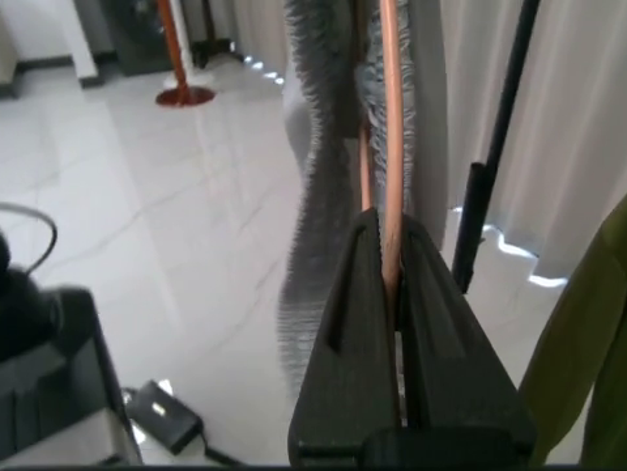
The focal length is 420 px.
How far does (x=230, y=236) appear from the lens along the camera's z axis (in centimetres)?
179.1

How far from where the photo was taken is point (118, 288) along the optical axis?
156.6cm

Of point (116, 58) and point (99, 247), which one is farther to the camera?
point (116, 58)

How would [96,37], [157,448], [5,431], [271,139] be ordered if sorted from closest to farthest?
[5,431], [157,448], [271,139], [96,37]

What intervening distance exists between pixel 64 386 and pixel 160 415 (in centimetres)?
73.8

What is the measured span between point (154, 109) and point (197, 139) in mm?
610

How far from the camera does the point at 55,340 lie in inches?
19.43

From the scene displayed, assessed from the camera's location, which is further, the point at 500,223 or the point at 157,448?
the point at 500,223

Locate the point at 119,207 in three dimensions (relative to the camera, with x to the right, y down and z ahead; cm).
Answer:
(-87.3, -12.8, 198.4)

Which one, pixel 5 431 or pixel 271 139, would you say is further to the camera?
pixel 271 139

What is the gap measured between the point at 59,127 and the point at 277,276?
6.515 feet

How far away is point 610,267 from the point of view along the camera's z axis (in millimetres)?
403

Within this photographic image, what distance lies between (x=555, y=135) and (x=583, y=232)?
33.1 cm

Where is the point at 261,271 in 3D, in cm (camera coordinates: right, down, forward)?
(-18.9, 13.4, 161.5)

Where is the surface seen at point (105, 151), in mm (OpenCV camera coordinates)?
(-1148, -469, 2430)

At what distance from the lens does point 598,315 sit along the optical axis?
416mm

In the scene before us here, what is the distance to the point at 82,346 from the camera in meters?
0.500

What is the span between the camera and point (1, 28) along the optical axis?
10.139ft

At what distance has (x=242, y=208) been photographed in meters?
1.947

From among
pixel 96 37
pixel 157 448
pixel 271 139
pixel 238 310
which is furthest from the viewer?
pixel 96 37

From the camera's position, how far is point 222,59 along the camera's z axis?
378.0 centimetres

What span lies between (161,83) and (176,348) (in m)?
2.591

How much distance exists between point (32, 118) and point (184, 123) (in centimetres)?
100.3
